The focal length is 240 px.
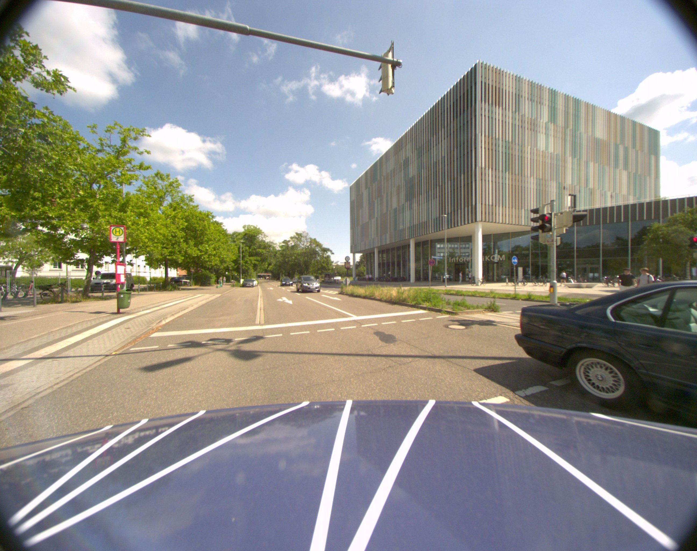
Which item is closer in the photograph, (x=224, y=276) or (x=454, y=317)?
(x=454, y=317)

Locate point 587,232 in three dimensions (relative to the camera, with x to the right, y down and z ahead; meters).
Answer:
(32.73, -6.25, 33.64)

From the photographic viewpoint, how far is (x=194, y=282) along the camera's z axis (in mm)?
37798

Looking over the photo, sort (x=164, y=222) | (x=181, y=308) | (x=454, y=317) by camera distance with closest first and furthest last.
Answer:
(x=454, y=317) → (x=181, y=308) → (x=164, y=222)

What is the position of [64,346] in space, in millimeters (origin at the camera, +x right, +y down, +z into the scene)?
(-6753, 1611, 5797)

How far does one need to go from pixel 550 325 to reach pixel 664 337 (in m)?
0.95

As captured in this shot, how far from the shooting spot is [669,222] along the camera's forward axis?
17.1 meters

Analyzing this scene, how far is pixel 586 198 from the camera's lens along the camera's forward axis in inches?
1499

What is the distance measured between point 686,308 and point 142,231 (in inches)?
789

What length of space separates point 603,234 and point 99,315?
49.9m

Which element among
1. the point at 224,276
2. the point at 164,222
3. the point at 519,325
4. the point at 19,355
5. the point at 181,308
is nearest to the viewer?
the point at 519,325

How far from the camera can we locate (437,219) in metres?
37.8

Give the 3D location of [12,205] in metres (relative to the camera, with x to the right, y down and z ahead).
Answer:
(-9.04, -1.95, 6.55)

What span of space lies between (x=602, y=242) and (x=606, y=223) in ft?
8.27

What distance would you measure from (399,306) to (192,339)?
28.2ft

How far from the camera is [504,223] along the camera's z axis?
31.9 metres

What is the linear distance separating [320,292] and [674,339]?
72.5 ft

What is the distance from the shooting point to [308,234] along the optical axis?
78403 millimetres

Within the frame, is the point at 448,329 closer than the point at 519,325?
No

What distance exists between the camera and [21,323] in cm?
787

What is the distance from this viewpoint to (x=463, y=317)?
8850 millimetres

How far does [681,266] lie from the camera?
16909mm

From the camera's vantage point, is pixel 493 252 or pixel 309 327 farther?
pixel 493 252
